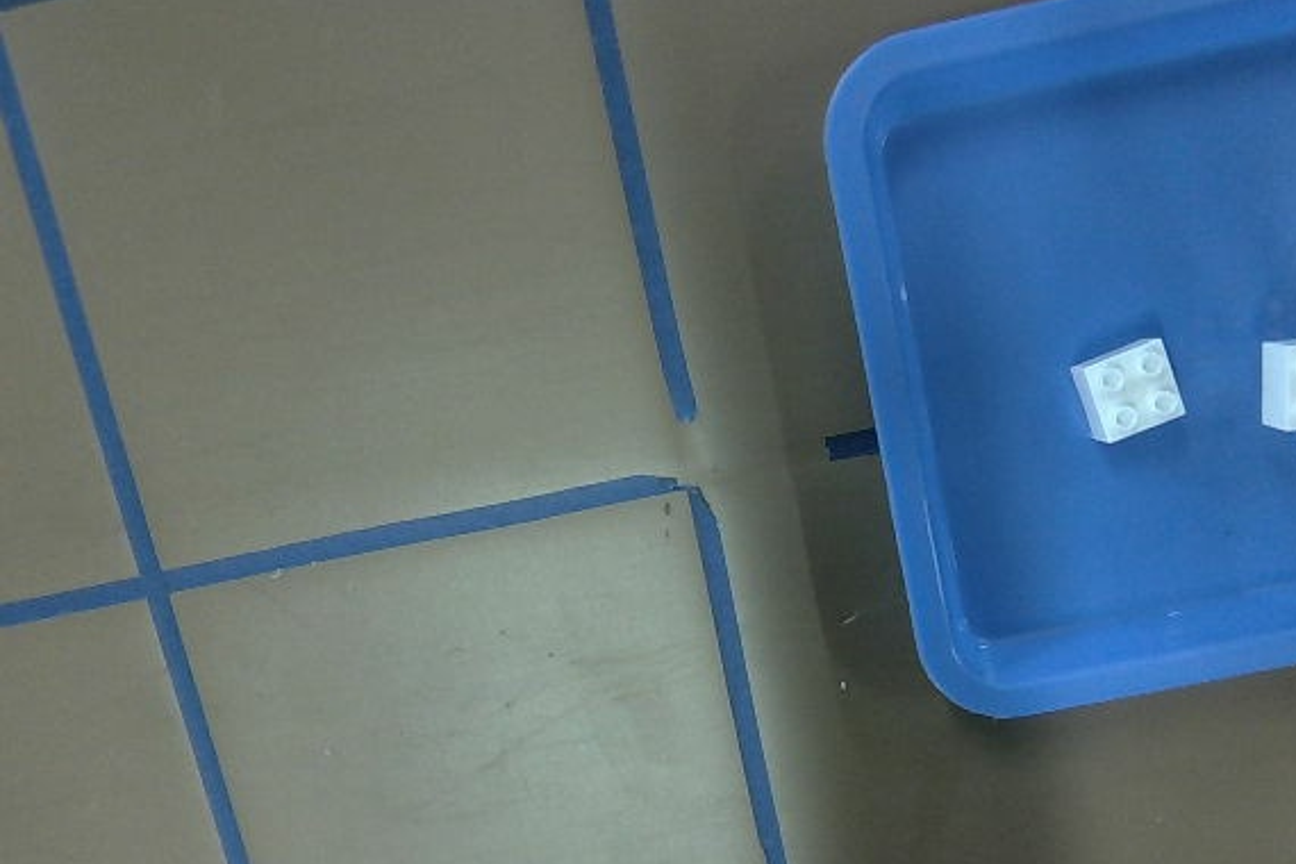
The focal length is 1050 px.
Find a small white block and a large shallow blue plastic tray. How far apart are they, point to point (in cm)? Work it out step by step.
Small white block: at (1128, 394), depth ≈ 41.2 cm
Large shallow blue plastic tray: at (1074, 178), depth ≈ 41.6 cm
Offset in the image plane ≈ 8.8 cm
Depth offset = 41.6 − 41.2 = 0.4 cm
Distance = √(offset in the image plane² + depth offset²) = √(8.8² + 0.4²) = 8.8 cm
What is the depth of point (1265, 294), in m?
0.423
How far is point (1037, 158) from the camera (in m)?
0.415
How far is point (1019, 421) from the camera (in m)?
0.435
